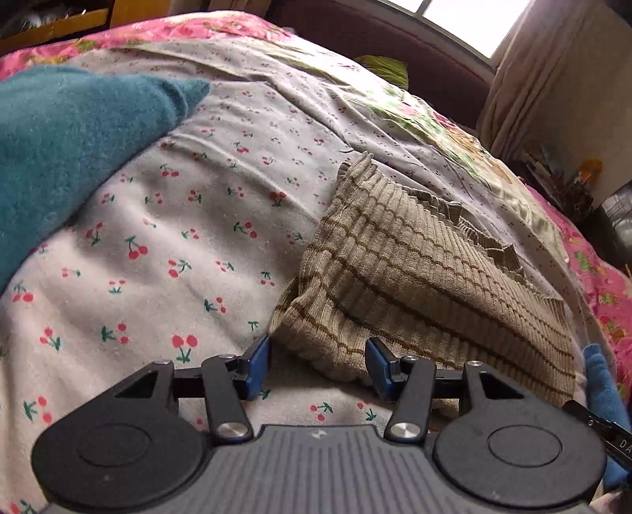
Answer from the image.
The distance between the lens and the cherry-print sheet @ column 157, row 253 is 15.0cm.
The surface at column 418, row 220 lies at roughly 27.1cm from the camera.
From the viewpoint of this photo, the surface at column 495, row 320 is 23.0cm away.
